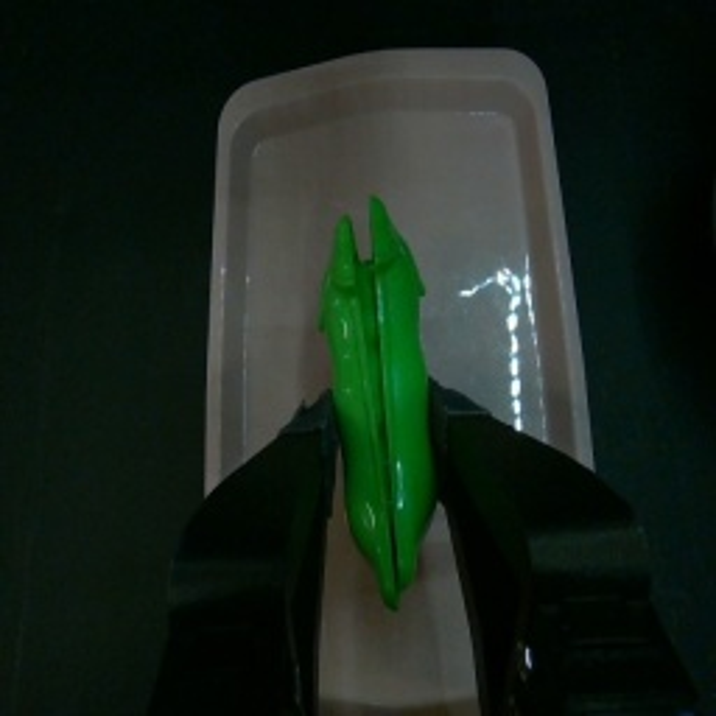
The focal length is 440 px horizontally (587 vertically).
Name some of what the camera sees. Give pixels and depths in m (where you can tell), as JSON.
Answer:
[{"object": "peas", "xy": [378, 395]}, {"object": "salmon-coloured board", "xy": [267, 199], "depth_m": 0.185}]

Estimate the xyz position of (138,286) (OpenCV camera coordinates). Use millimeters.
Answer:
(-97, -23, 191)

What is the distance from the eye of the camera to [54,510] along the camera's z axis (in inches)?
7.08

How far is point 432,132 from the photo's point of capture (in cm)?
18.0

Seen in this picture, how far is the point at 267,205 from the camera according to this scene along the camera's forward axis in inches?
7.28

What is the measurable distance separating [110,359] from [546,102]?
196 millimetres

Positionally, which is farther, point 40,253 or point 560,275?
point 40,253

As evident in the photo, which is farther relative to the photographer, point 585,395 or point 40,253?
point 40,253

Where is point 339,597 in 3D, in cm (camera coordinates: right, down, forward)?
(-0.8, 6.9, 16.7)

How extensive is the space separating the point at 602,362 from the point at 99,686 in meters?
0.218

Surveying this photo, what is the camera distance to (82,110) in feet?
0.673

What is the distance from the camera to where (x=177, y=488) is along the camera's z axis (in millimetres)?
177

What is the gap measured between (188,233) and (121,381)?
0.056 m

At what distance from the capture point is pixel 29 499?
18.1cm

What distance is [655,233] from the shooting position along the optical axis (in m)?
0.175

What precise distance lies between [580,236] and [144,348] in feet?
0.608

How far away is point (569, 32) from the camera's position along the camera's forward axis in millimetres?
189
